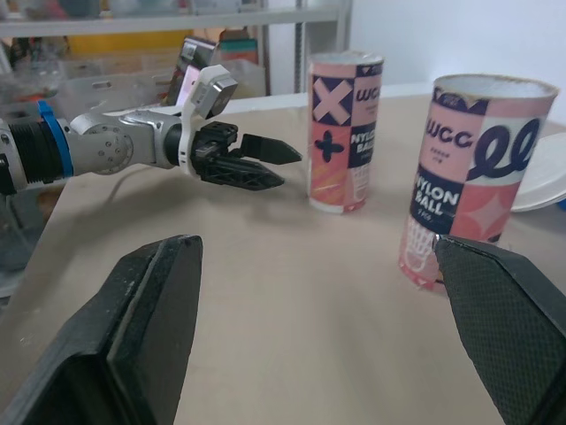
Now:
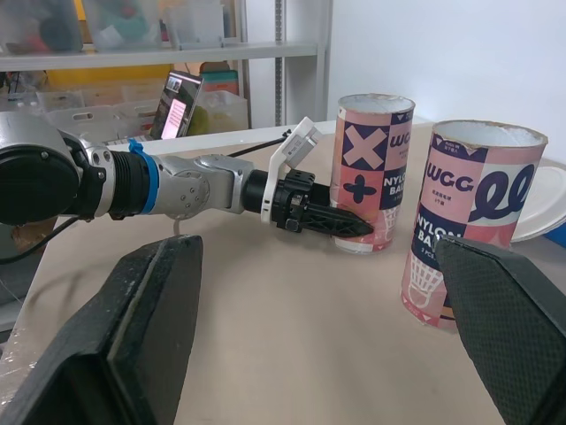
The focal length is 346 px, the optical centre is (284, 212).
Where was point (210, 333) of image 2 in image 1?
[203, 288]
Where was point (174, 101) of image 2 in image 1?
[189, 68]
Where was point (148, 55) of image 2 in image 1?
[164, 20]
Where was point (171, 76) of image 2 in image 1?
[186, 42]
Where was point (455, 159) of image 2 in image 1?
[454, 113]
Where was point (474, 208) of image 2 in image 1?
[473, 166]
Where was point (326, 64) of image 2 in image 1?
[347, 30]
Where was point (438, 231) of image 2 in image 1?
[435, 191]
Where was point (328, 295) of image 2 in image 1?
[324, 257]
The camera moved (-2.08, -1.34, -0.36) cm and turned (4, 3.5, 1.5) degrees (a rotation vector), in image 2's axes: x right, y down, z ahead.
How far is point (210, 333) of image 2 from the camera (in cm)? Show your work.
Match in image 1: (203, 288)
Lens distortion: small
Corrected for the turn = (203, 288) rotated by (-4, -3.5, -1.5) degrees = (181, 318)
Parallax in x = 181 - 210 = -29 px
Pixels from centre = 181 - 284 = -103 px
Depth = (focal length × move right - pixels from centre × move ahead) / parallax = (346 × (-2.08) - (-103) × (-0.36)) / (-29) = (-719.68 - 37.08) / (-29) = -756.76 / (-29) = 26.1 cm
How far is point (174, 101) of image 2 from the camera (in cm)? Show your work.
Match in image 1: (189, 68)
Lens distortion: small
Corrected for the turn = (189, 68) rotated by (-4, -3.5, -1.5) degrees = (165, 96)
Parallax in x = 165 - 174 = -9 px, too small to triangulate
Depth by eye ≈ 88.9 cm
